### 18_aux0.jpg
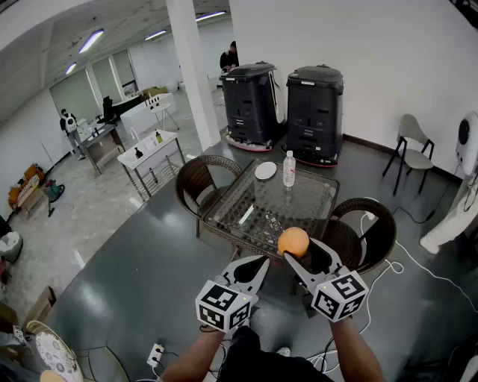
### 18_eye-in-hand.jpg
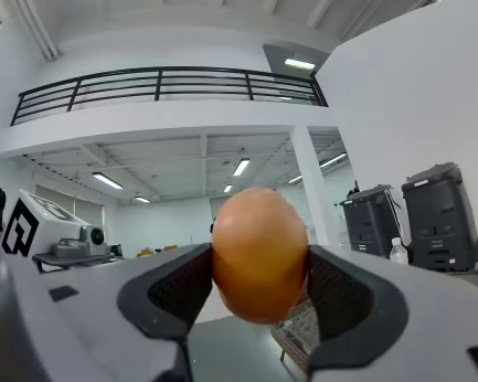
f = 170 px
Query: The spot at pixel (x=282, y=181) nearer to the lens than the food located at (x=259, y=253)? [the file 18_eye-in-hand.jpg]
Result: No
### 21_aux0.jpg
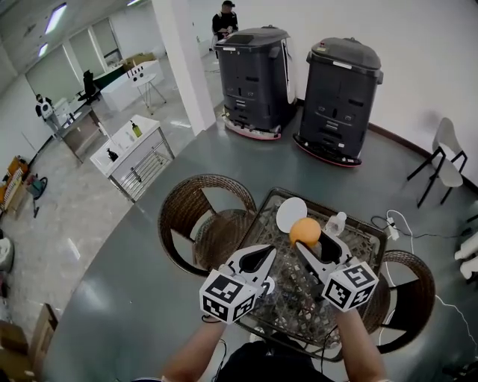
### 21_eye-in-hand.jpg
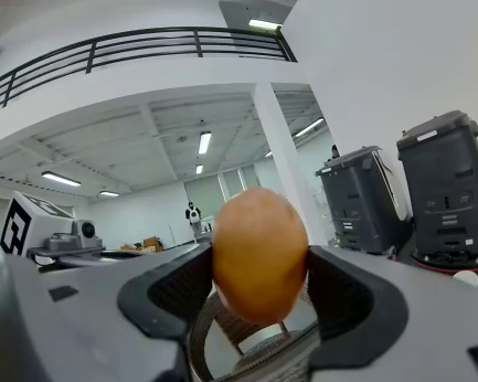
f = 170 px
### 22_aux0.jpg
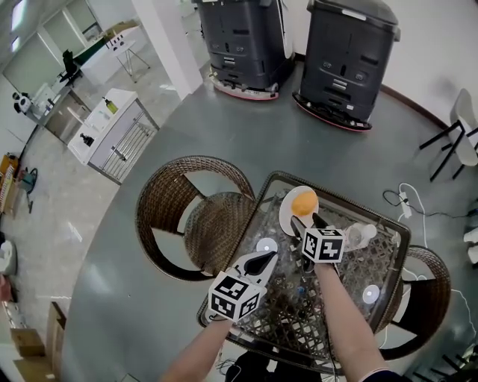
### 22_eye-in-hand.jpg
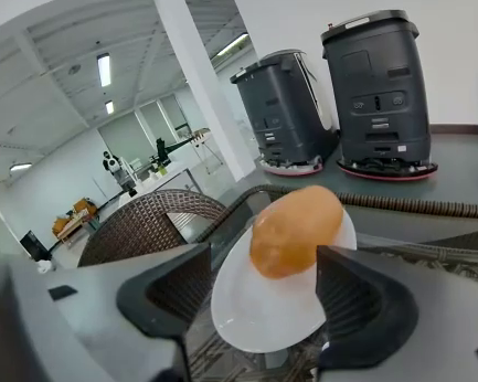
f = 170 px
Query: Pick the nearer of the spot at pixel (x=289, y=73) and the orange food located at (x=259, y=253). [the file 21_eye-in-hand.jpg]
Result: The orange food located at (x=259, y=253) is closer.
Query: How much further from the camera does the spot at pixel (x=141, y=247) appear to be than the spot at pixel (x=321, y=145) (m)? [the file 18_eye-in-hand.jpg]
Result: That's about 2.06 m.
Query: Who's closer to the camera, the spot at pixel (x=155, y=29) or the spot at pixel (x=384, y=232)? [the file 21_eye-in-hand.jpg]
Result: The spot at pixel (x=384, y=232) is closer to the camera.
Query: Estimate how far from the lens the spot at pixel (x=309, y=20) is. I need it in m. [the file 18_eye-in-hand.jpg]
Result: 2.91 m from the camera.
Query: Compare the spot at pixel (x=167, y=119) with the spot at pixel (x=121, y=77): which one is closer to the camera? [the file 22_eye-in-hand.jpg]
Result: Going with the spot at pixel (x=121, y=77).
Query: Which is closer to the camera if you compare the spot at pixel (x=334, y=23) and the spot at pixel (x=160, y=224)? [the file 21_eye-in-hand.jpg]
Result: The closer one is the spot at pixel (x=334, y=23).
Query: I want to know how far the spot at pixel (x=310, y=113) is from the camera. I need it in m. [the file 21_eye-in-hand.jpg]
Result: Estimated at 3.54 m.
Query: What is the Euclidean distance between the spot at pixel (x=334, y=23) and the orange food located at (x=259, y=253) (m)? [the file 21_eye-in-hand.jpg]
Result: They're about 2.51 m apart.
